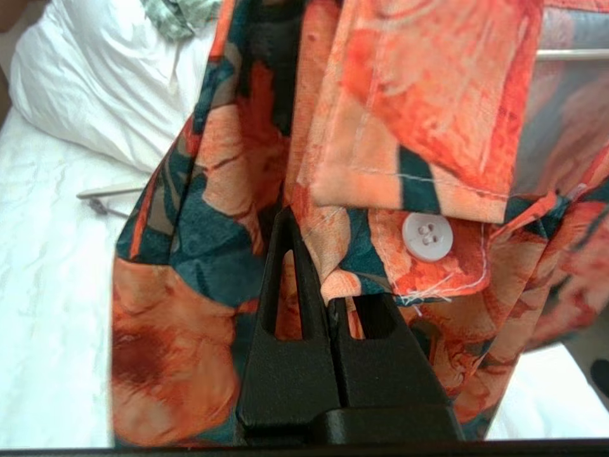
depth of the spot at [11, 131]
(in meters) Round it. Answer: around 1.05 m
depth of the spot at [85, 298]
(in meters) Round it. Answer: around 0.76 m
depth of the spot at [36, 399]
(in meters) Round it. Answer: around 0.62 m
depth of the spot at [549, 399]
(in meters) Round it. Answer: around 0.69 m
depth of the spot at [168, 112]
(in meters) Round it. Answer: around 0.91 m
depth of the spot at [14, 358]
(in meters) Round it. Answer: around 0.66 m
